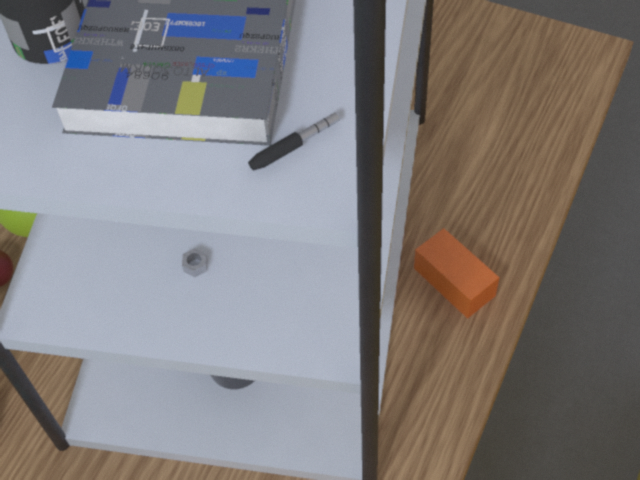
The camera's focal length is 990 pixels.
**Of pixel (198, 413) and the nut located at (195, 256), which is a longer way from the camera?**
Pixel (198, 413).

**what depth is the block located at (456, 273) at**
101.0 cm.

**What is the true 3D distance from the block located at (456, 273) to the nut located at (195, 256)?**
31.4 cm.

